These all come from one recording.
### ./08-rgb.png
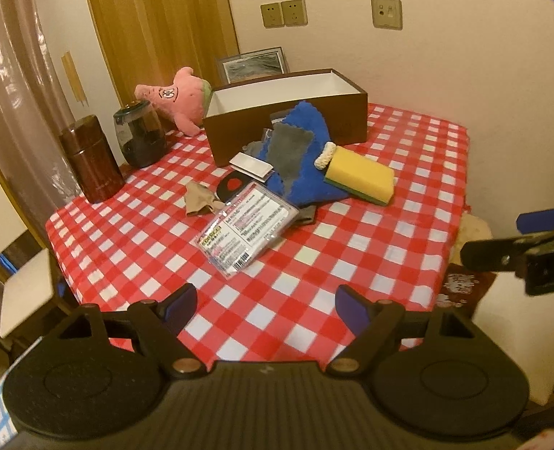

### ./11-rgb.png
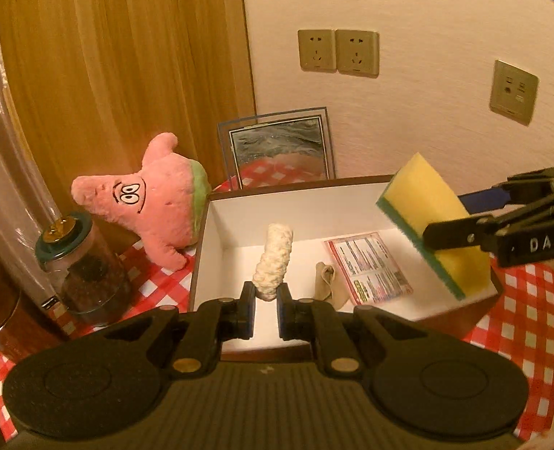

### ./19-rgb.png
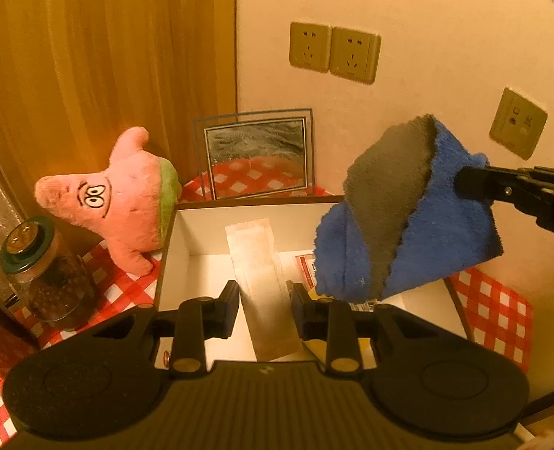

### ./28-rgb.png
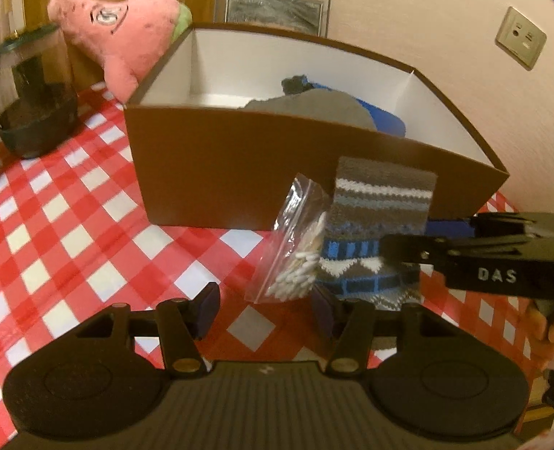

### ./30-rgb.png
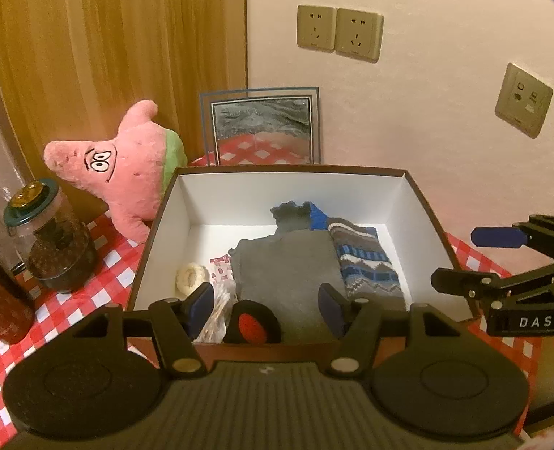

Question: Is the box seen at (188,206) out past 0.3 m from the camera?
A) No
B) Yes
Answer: B)

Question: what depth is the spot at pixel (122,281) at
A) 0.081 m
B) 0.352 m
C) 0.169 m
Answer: B)

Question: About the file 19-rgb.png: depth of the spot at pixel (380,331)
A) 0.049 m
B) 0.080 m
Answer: B)

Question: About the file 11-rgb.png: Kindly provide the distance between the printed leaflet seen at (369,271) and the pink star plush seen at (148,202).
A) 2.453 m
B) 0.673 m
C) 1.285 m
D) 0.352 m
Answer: D)

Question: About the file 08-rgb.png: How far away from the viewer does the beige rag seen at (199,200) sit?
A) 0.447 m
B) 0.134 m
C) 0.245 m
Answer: A)

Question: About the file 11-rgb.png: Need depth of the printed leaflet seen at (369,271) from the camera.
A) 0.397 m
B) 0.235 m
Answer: A)

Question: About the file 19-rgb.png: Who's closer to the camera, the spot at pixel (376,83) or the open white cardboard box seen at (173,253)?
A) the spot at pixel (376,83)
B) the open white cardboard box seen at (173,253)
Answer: B)

